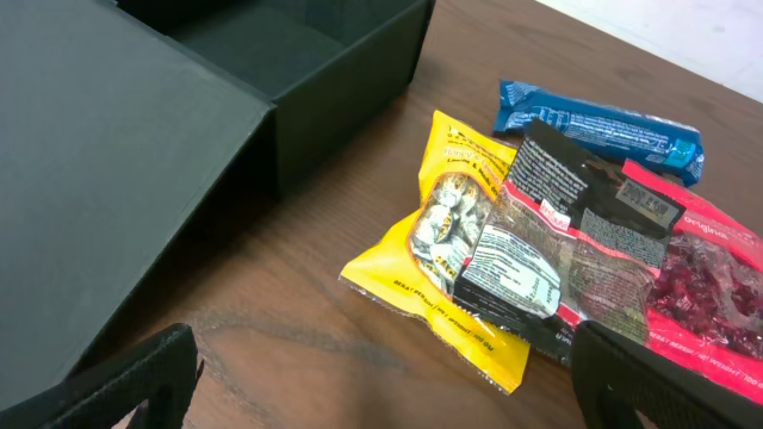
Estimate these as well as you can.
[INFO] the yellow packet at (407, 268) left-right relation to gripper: Right
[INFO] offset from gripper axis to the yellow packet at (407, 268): Right: 15 mm, down: 40 mm
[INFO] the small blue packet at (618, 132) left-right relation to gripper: Right
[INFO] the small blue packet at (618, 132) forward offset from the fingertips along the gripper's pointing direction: 240 mm
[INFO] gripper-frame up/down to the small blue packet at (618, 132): Up: 1 mm
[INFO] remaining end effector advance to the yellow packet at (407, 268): 101 mm
